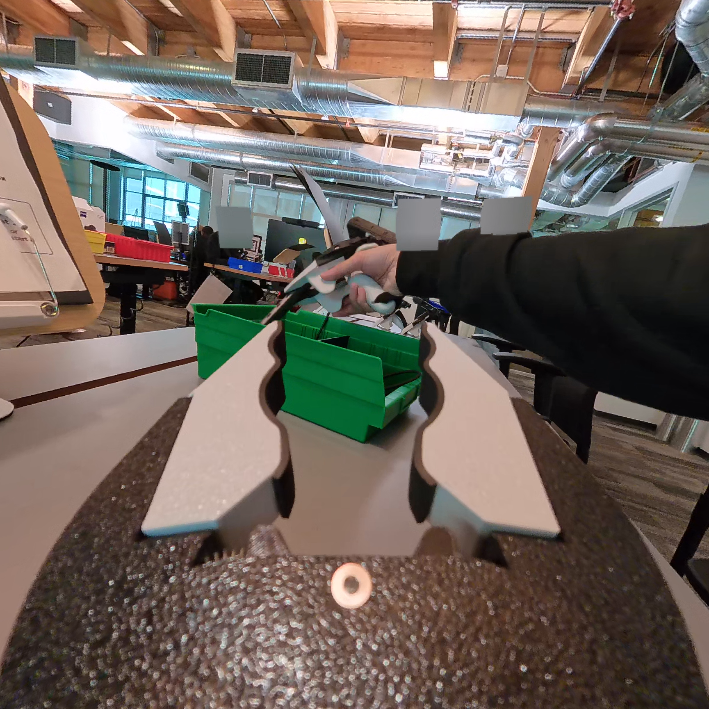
Can you measure the spot at pixel (3, 124) to the spot at pixel (577, 109) (metres)?
Answer:
4.06 metres
What distance is there between the spot at pixel (227, 101) and the spot at pixel (316, 522) (metres)?
Answer:
4.92 metres
Who's farther from the camera here, the spot at pixel (316, 522) or the spot at pixel (577, 109)?
Answer:
the spot at pixel (577, 109)
Which one is more distant from the lens: the spot at pixel (3, 124) or the spot at pixel (227, 101)?
Answer:
the spot at pixel (227, 101)
Please report the distance between the lens and the spot at pixel (691, 461). Answer in metres.
Answer:
2.73 metres
what is distance between the spot at pixel (691, 461) and the spot at pixel (283, 466)
Answer in metres.
Answer:
3.97 metres
Under 0.04 metres from the camera, the spot at pixel (283, 466)?
Answer:
no
If I'm looking through this camera, how far away is the spot at pixel (481, 91) (metres)?
Answer:
3.09 metres
